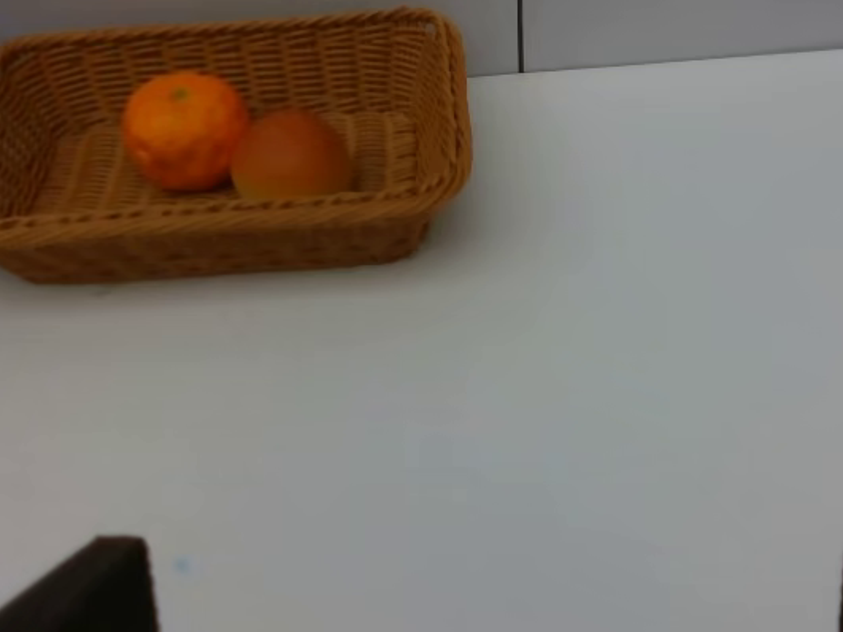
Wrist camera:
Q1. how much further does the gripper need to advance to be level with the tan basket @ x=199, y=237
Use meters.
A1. Still 0.390 m.

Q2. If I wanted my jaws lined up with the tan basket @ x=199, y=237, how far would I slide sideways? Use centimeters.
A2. Best guess: 14.3 cm left.

